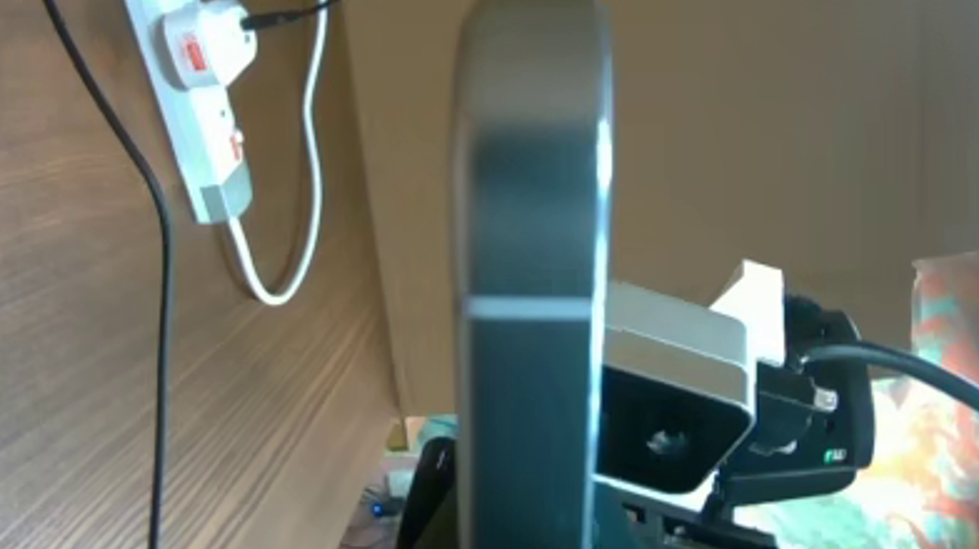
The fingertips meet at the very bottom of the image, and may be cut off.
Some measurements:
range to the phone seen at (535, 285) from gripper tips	5.1 centimeters
